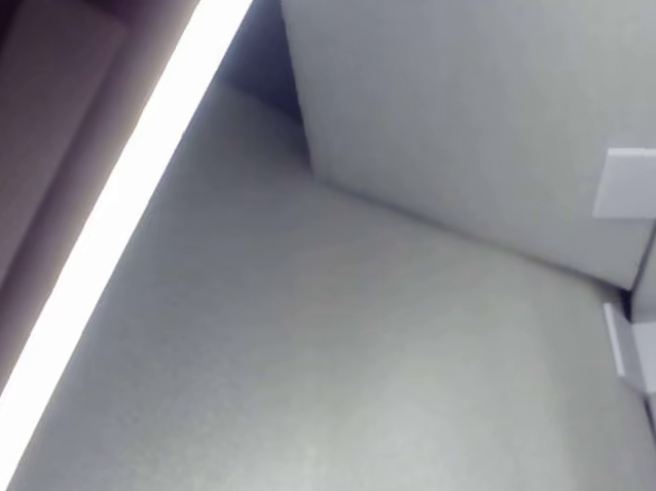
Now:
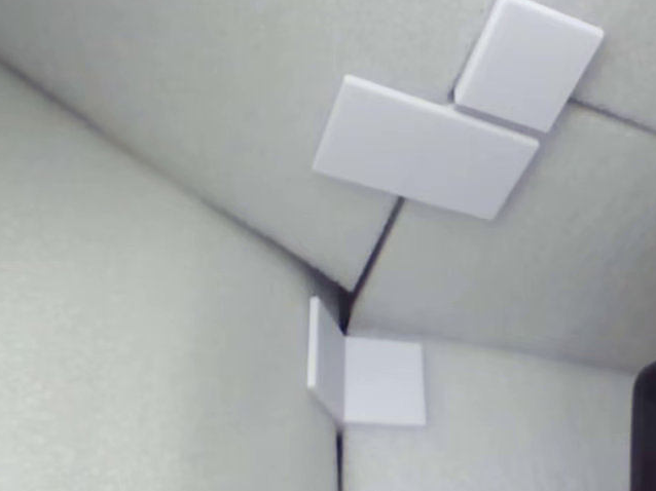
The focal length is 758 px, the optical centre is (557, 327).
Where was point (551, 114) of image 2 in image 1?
out of view
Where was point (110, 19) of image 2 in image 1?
[451, 164]
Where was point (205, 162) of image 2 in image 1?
[519, 233]
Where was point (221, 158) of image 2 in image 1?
[530, 227]
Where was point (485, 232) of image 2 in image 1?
out of view
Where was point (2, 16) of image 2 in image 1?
[386, 182]
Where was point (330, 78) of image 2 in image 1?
[597, 154]
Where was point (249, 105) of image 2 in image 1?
[545, 189]
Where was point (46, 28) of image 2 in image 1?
[414, 181]
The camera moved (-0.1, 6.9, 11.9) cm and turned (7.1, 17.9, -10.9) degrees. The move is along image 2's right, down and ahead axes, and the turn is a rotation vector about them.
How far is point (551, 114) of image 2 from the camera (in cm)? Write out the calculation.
Same point in image 1: out of view, so can't triangulate
Depth ≈ 43.7 cm
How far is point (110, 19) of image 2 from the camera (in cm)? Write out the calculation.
Same point in image 1: (451, 164)
Lens distortion: small
Corrected for the turn = (451, 164) rotated by (-7.1, -17.9, 10.9) degrees = (224, 208)
Shift in y = 208 − 19 = 189 px
Pixels from centre = 208 − 327 = -119 px
Depth = (focal length × move down − pixels from centre × move ahead) ÷ shift = (758 × 6.9 − (-119) × 11.9) ÷ 189 = (5230.2 − (-1416.1)) ÷ 189 = 6646.3 ÷ 189 = 35.2 cm
